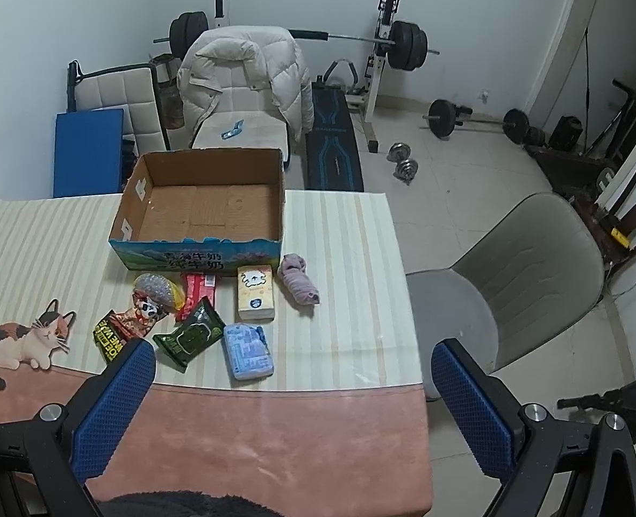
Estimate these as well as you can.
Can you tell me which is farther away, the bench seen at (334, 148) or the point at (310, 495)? My answer is the bench seen at (334, 148).
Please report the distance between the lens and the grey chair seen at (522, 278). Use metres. Roughly 0.881m.
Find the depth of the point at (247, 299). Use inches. I'd say 23.6in.
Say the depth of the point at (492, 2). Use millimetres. I'd say 1617mm.
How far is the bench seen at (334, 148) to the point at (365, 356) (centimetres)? The distance is about 146.5cm.
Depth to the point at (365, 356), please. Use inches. I'd estimate 23.9in.
